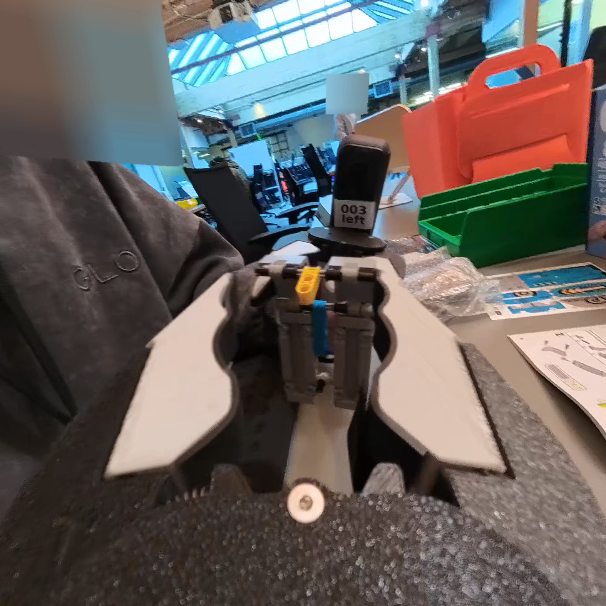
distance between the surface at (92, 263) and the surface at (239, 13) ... 4.98 m
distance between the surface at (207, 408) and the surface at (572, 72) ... 0.87 m
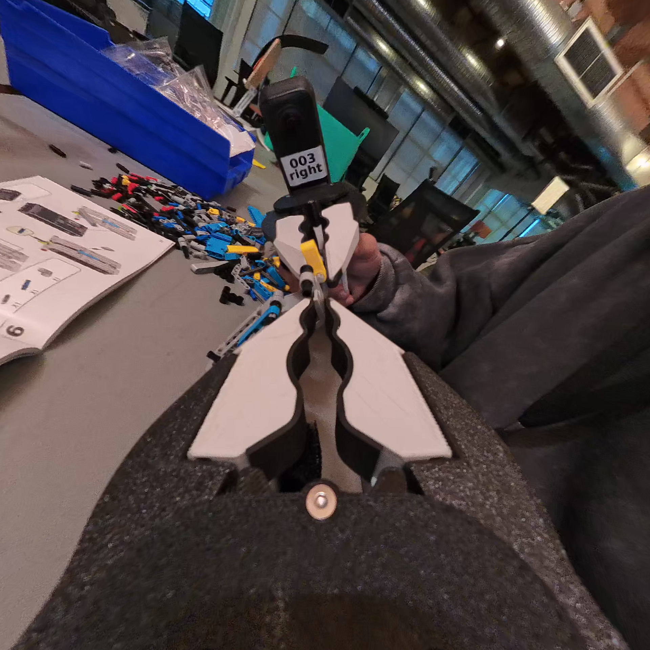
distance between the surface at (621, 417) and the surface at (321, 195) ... 0.30 m
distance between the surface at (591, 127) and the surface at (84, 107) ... 4.65 m
